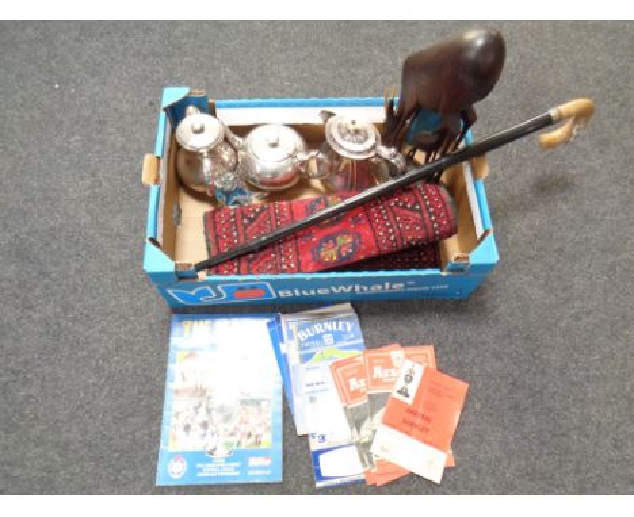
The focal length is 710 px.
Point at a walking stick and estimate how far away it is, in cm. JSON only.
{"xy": [430, 169], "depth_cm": 119.4}
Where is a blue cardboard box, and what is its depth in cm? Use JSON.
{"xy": [310, 287], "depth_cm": 123.0}
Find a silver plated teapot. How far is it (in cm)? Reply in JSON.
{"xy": [205, 154], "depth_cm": 127.1}
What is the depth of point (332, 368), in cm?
127.9
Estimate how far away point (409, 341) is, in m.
1.326
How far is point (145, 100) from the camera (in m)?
1.576
